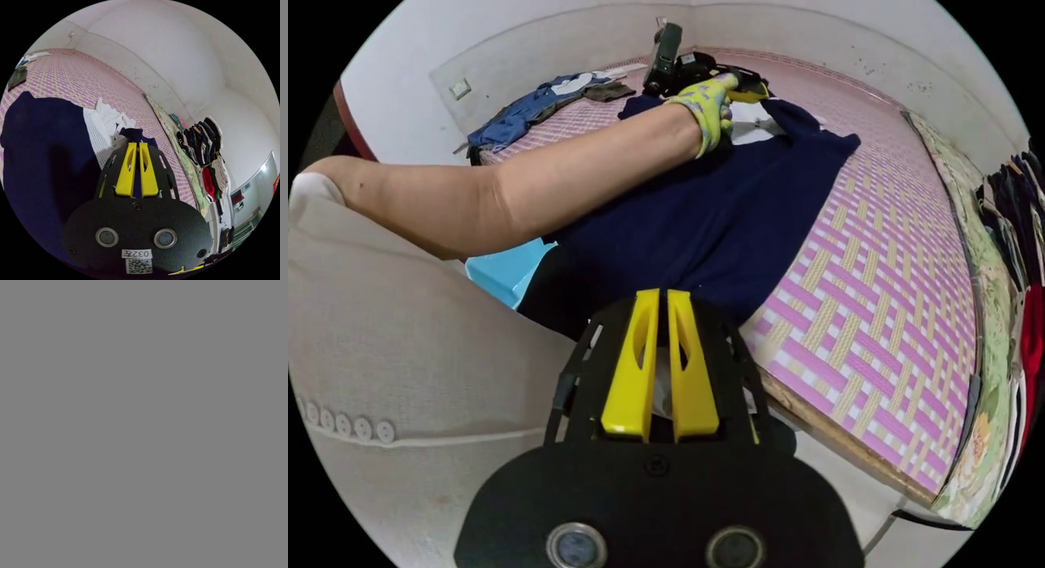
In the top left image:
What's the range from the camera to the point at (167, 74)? Maybe 49.2 in.
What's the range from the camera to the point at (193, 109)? Maybe 77.7 in.
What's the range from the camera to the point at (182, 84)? Maybe 55.5 in.
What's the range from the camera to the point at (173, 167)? Maybe 20.4 in.
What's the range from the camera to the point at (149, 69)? Maybe 46.3 in.
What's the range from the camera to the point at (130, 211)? Maybe 1.7 in.
